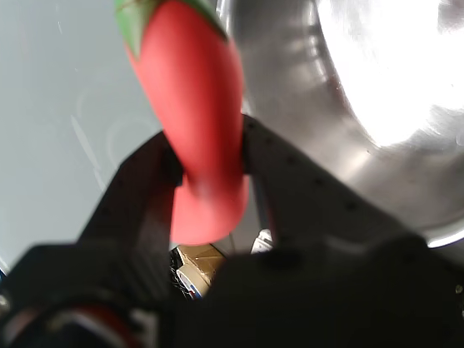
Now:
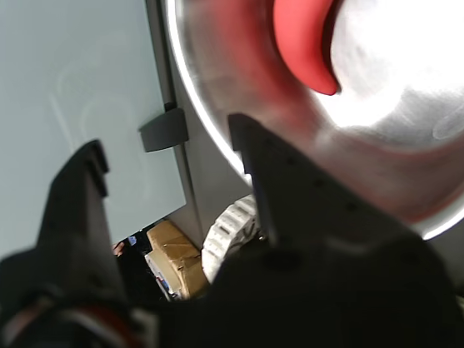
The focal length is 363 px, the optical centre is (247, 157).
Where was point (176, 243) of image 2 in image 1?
[207, 256]
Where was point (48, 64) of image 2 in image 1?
[79, 91]
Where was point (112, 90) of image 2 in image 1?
[143, 113]
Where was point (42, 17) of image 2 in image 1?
[70, 44]
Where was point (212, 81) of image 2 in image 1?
[258, 105]
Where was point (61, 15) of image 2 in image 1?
[88, 42]
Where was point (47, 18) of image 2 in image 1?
[74, 46]
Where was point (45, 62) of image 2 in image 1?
[76, 89]
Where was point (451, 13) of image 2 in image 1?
out of view
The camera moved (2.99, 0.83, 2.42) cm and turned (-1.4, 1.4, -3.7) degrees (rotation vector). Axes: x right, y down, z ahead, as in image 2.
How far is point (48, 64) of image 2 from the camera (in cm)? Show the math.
In image 1: (79, 91)
Lens distortion: too large to triangulate
Depth: about 36.8 cm
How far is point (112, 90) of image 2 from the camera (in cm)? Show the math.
In image 1: (143, 113)
Lens distortion: too large to triangulate
Depth: about 43.6 cm
